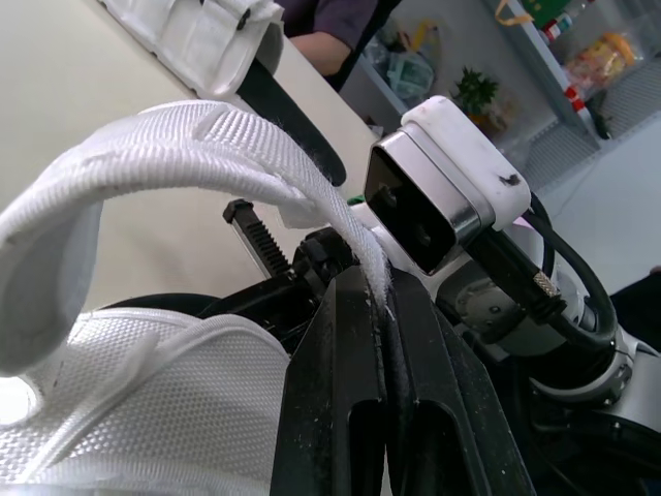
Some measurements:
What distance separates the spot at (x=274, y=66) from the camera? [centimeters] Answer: roughly 34.9 centimeters
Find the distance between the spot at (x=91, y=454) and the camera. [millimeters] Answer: roughly 78 millimeters
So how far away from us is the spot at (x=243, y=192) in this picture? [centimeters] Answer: roughly 6.6 centimeters
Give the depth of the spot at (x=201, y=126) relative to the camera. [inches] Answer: roughly 2.7 inches
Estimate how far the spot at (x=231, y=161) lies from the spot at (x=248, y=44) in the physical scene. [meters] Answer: roughly 0.258 meters
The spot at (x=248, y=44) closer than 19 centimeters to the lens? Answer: no
